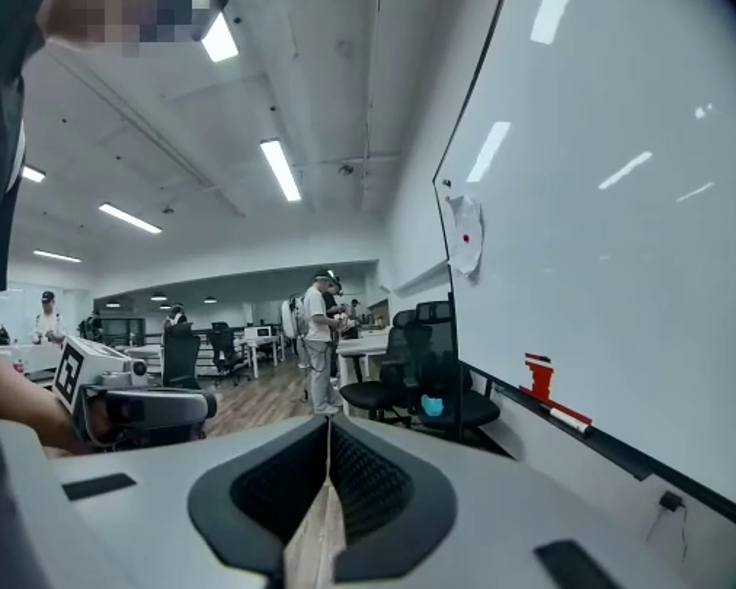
- Need depth of the spot at (163,310) from the camera.
[1] 22ft
[2] 12ft
- [2] 12ft
- How far away does the spot at (432,349) sit from the point where this was shot?
[1] 12ft
[2] 27ft
[3] 6ft
[4] 58ft
- [3] 6ft
- Give me the range from the camera to the spot at (306,205).
[1] 6ft
[2] 12ft
- [2] 12ft
- How far does the camera sit from the spot at (490,330)? (in feet) No need to be exact.
- 2ft.
- What is the distance between the camera and the spot at (358,357)?
[1] 1ft
[2] 2ft
[3] 4ft
[4] 7ft
- [4] 7ft
- What's the 3D distance the spot at (358,357) to the spot at (377,282)?
[1] 8ft
[2] 14ft
- [1] 8ft
- Estimate the distance between the camera and the spot at (393,246).
[1] 5ft
[2] 26ft
[3] 3ft
[4] 12ft
- [4] 12ft
- Compute the depth of the spot at (377,282) in camera coordinates.
[1] 7ft
[2] 15ft
- [2] 15ft
